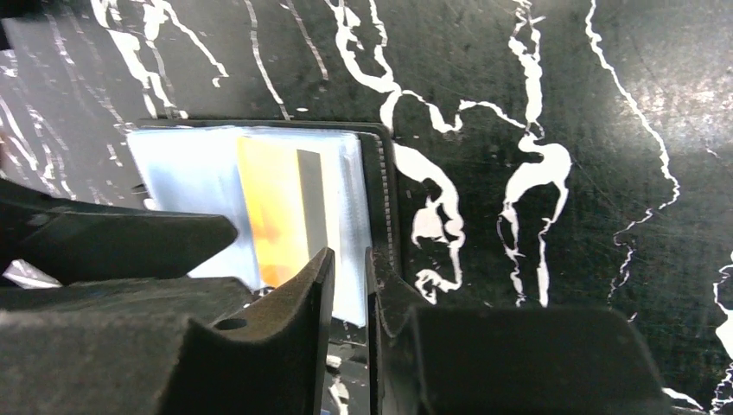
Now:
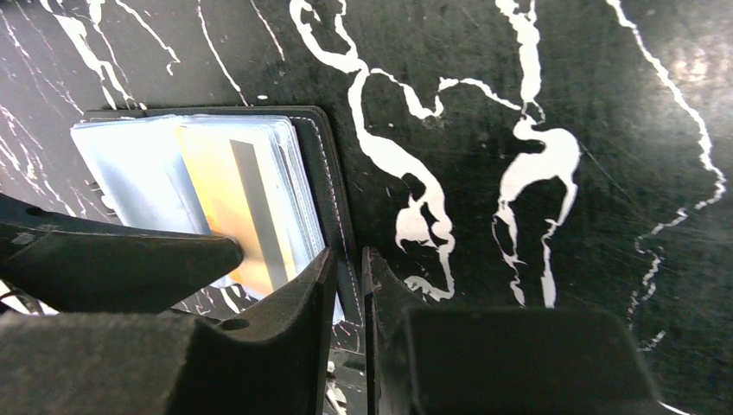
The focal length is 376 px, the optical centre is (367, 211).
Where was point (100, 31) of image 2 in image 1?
[154, 46]
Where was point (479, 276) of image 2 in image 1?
[484, 268]
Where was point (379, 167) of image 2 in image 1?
[403, 172]
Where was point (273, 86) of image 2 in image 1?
[313, 101]
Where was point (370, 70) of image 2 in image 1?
[402, 91]
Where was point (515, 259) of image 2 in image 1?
[516, 253]
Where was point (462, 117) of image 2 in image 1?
[477, 132]
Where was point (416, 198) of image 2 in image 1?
[433, 199]
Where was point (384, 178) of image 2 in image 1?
[406, 182]
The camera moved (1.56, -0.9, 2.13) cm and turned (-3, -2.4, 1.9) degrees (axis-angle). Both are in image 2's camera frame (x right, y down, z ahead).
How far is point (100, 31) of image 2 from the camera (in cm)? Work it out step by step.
Match in image 1: (154, 46)
Lens distortion: small
Corrected for the turn = (154, 46) rotated by (3, 2.4, -1.9) degrees = (164, 33)
Shift in x = 164 − 100 = 64 px
Pixels from centre = 164 − 367 = -203 px
Depth = (focal length × move right − pixels from centre × move ahead) ÷ shift = (376 × 1.56 − (-203) × 2.13) ÷ 64 = (586.56 − (-432.39)) ÷ 64 = 1018.95 ÷ 64 = 15.9 cm
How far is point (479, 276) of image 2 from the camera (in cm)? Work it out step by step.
Match in image 1: (484, 268)
Lens distortion: small
Corrected for the turn = (484, 268) rotated by (3, 2.4, -1.9) degrees = (502, 244)
Shift in y = 244 − 276 = -32 px
Pixels from centre = 244 − 211 = 33 px
Depth = (focal length × move down − pixels from centre × move ahead) ÷ shift = (376 × (-0.9) − 33 × 2.13) ÷ (-32) = (-338.4 − 70.29) ÷ (-32) = -408.69 ÷ (-32) = 12.8 cm
